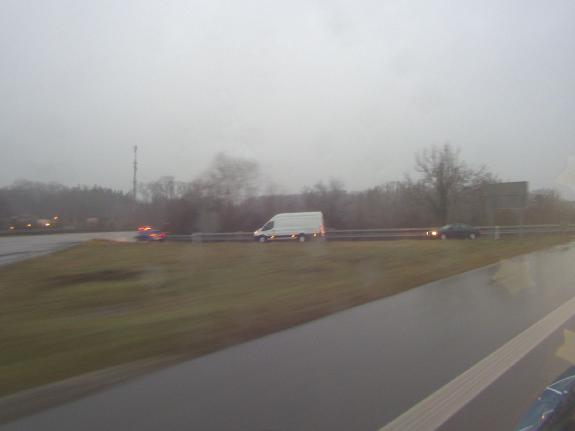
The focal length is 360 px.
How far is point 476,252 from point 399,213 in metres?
23.1

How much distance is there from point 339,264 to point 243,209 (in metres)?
34.3

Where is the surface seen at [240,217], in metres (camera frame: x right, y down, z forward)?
(-5.87, 0.24, 44.67)

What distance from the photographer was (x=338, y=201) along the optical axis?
45.2 meters

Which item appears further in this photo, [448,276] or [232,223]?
[232,223]

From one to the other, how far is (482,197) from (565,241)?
22364 millimetres

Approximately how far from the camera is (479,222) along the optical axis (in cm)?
4014

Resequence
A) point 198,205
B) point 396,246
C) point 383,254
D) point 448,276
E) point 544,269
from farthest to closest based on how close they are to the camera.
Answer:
point 198,205 > point 396,246 > point 383,254 > point 544,269 > point 448,276

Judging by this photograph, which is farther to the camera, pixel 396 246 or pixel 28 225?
pixel 28 225

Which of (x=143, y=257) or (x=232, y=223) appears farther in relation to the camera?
(x=232, y=223)

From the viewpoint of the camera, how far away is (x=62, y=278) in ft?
33.0

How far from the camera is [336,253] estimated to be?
15165 millimetres

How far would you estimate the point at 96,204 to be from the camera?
3580 centimetres

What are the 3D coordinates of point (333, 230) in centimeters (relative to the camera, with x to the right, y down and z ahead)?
(451, 141, 3536)

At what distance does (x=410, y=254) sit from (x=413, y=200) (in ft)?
111

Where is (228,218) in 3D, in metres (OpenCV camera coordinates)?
(-7.52, 0.35, 44.65)

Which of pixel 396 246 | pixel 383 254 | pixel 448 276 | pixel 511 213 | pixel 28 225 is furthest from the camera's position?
pixel 28 225

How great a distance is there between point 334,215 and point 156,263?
1218 inches

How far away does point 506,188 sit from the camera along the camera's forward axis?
2535 cm

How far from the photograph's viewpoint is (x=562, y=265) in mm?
11157

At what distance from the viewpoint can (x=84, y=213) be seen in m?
35.4

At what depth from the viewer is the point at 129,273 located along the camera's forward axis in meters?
11.3

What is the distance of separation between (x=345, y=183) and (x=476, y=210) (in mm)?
15393
